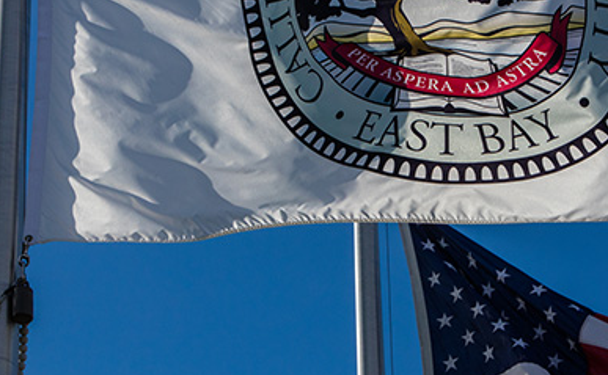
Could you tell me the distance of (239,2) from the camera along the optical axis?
9.19m

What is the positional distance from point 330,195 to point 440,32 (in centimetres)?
152

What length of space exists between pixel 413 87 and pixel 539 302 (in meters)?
2.86

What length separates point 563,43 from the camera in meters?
9.52

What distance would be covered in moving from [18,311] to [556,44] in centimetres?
408

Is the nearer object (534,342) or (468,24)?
(468,24)

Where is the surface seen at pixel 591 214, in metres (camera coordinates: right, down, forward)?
(1.72, 0.16, 8.86)

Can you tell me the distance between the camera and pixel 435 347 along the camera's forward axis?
1081 centimetres

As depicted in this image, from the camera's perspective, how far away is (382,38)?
9334 mm

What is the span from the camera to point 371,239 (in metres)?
9.89

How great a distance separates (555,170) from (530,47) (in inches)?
37.0

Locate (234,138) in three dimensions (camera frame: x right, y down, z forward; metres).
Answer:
(-0.40, -0.28, 8.70)

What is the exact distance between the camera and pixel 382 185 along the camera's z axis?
8.69 m

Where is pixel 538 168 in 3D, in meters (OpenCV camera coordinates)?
(1.41, -0.11, 8.95)

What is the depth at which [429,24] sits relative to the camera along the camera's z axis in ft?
31.0

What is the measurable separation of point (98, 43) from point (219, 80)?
0.74 metres

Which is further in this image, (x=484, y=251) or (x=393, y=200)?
(x=484, y=251)

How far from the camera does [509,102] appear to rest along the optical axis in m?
9.20

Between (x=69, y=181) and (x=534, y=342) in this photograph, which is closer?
(x=69, y=181)

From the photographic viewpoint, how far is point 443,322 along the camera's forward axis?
36.0 feet

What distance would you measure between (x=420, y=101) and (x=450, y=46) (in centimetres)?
49
